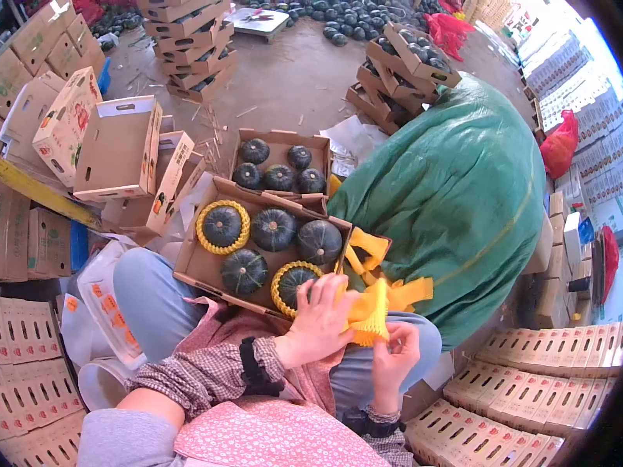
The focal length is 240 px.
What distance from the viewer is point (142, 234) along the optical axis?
1.706 ft

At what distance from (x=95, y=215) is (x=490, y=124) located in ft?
4.30

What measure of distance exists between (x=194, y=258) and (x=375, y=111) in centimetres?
94.0

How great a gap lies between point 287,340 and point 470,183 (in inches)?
23.97

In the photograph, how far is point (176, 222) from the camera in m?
0.72

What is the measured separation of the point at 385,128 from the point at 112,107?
1.09 meters

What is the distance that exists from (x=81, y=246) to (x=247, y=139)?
0.77 meters

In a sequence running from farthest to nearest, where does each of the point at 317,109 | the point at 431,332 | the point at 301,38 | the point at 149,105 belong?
the point at 301,38 → the point at 317,109 → the point at 149,105 → the point at 431,332

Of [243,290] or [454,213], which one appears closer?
[243,290]

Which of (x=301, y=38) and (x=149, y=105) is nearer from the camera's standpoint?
(x=149, y=105)

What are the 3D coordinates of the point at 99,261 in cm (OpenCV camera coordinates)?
(-65.4, 10.1, 52.4)

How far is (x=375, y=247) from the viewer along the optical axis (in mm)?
655

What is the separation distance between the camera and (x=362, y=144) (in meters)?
0.89

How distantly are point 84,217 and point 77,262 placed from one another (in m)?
0.23

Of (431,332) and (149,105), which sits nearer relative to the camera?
(431,332)

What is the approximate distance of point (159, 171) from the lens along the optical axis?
624 mm

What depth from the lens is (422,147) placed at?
1.986ft

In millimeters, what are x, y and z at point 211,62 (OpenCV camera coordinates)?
(-401, -717, 749)

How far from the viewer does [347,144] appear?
927 mm

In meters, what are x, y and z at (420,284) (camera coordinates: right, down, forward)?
(0.326, 0.152, 0.648)

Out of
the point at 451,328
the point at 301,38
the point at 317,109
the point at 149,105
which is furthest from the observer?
the point at 301,38

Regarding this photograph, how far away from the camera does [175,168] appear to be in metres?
0.59

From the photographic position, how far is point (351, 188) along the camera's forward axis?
71.8 cm
